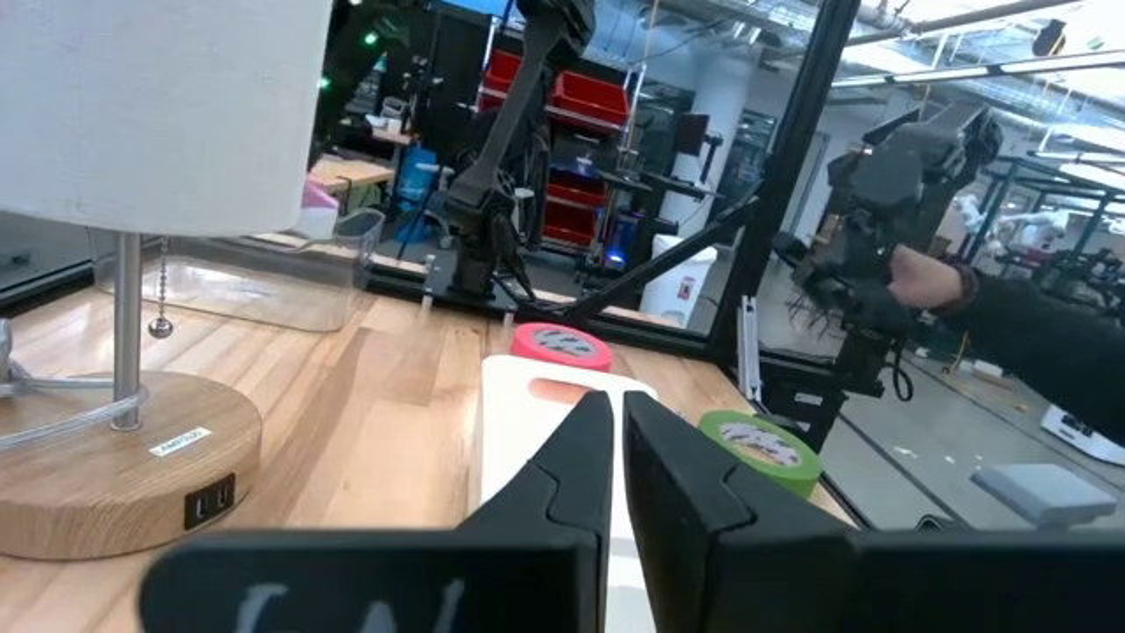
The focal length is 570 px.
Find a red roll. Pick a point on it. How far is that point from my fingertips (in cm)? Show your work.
Where the fingertips would meet: pixel (620, 421), depth ≈ 11.0 cm
Red roll: pixel (545, 341), depth ≈ 65.7 cm
Forward = object depth − fingertip depth = 65.7 − 11.0 = 54.7 cm
Right of the fingertips ≈ -3.5 cm
Down from the fingertips ≈ 0.4 cm
Distance = √(forward² + right² + down²) = √(54.7² + (-3.5)² + 0.4²) = 54.8 cm
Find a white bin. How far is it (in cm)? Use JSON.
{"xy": [670, 298], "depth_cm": 364.7}
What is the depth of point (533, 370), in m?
0.44
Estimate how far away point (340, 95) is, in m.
0.53
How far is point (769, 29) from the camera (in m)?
4.79
